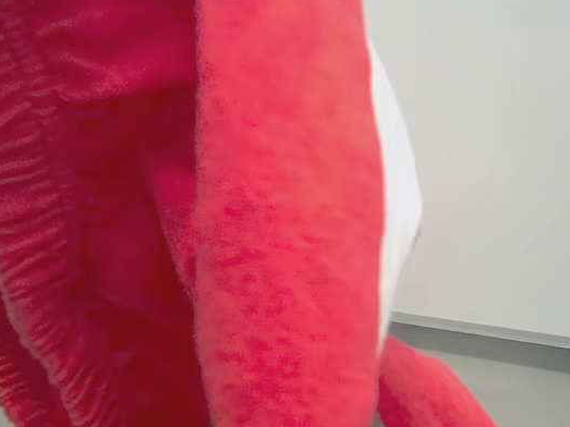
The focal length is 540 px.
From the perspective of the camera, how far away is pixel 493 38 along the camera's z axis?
0.681 m

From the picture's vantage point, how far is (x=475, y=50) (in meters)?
0.693

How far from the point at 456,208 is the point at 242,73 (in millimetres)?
748

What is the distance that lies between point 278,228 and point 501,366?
34.71 inches

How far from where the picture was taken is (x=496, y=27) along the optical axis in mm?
676

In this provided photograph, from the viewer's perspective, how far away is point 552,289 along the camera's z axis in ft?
2.482

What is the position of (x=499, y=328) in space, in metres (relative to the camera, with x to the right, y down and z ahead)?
(0.330, 0.177, 0.811)

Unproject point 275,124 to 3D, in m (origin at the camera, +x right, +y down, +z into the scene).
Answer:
(-0.001, -0.011, 0.068)

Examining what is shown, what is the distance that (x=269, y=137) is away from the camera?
0.221ft

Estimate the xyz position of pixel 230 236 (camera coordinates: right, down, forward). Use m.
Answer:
(-0.007, 0.003, 0.066)

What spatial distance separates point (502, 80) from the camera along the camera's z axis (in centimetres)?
69.2

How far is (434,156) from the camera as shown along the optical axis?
761 mm

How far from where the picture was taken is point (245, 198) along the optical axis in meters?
0.065

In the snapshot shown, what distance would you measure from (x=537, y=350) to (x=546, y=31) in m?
0.495

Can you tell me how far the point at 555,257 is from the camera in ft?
2.424
